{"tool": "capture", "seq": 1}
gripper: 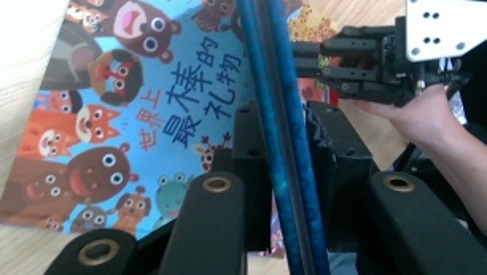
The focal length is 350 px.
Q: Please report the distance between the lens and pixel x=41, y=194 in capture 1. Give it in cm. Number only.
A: 24.9
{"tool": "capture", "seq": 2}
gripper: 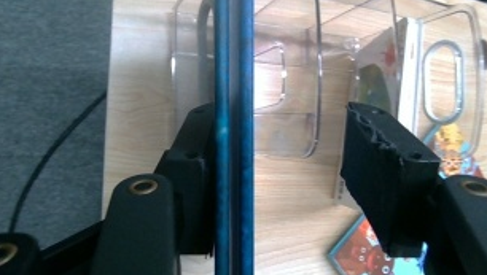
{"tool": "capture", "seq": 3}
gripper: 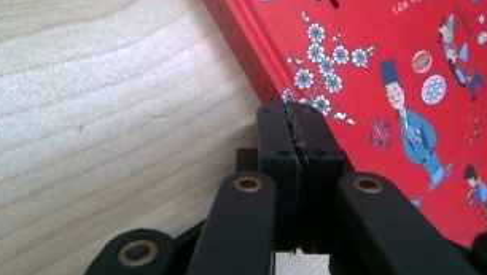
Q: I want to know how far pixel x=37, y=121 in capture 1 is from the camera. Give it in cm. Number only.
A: 24.5
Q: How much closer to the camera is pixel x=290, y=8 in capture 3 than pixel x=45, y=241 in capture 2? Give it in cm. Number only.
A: 74.8
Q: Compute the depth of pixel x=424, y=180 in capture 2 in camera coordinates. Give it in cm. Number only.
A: 7.6
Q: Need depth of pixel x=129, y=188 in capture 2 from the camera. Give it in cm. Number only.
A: 7.1
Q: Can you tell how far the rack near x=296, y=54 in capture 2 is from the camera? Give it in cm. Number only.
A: 39.2
